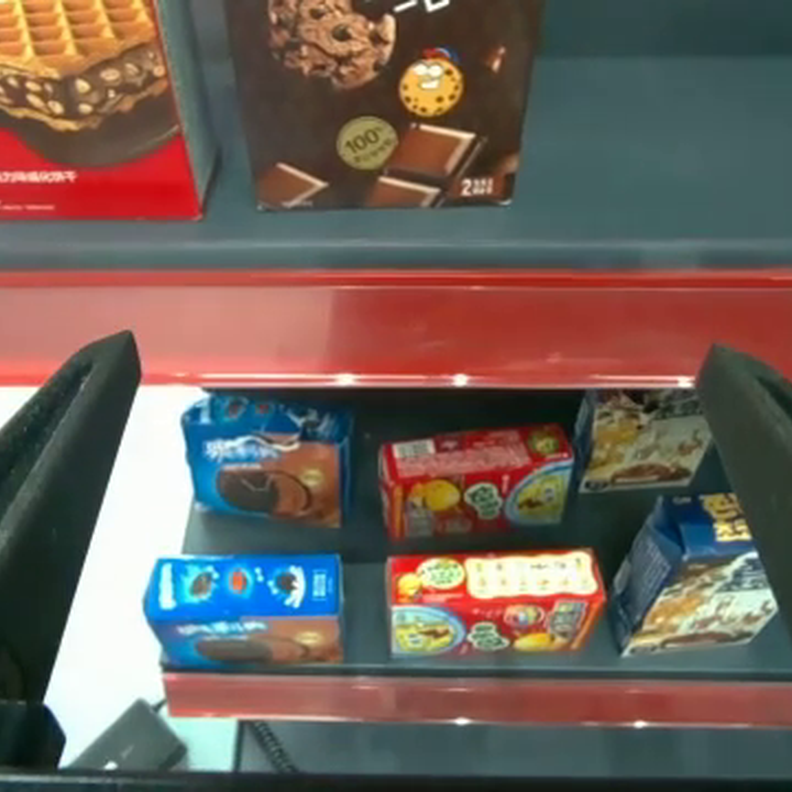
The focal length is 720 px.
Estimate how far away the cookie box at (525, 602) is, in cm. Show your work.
True size ~ 14.7 cm
Edges: (389, 608), (604, 599)
Size in the image = sqrt((604 - 389)**2 + (608 - 599)**2) = 215 px
Depth = focal length * true size / size in the image = 720 * 14.7 / 215 = 49.2 cm
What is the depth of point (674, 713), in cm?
54.2
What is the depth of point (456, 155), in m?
0.23
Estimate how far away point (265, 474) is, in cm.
56.2
